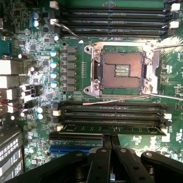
[INFO] pixel 16,46 → pixel 73,83 length (cm): 9.4
[INFO] pixel 71,148 → pixel 150,147 length (cm): 11.5
[INFO] pixel 15,37 → pixel 95,70 length (cm): 11.8
[INFO] pixel 71,148 depth (from camera) (cm): 21.8
[INFO] pixel 15,37 distance from lens (cm): 20.9
